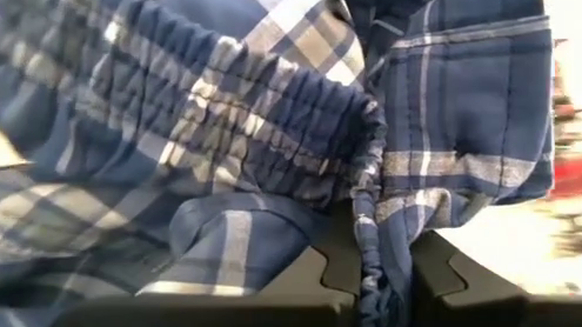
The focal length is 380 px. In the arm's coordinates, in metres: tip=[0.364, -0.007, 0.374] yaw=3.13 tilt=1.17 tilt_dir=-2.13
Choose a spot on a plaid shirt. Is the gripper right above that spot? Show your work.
Plaid shirt: at (367, 221)
Spot straight below the gripper: (365, 222)
Offset right in the picture ≈ -0.024 m
Offset up in the picture ≈ -0.011 m
Picture right, in the arm's axes = (cos(yaw), sin(yaw)) = (cos(3.13), sin(3.13)) = (-1.000, 0.012)
Picture up, in the arm's axes = (-sin(yaw), cos(yaw)) = (-0.012, -1.000)
Move = offset right × picture right + offset up × picture up = -0.024 × (-1.000, 0.012) + (-0.011) × (-0.012, -1.000) = (0.024, 0.011) m
Goal = tip + move = (0.364, -0.007) + (0.024, 0.011) = (0.388, 0.004) m
Distance to move = √(0.024² + 0.011²) = 0.026 m
Lined up (within 0.02 m)? 0.026 ≥ 0.02, so no
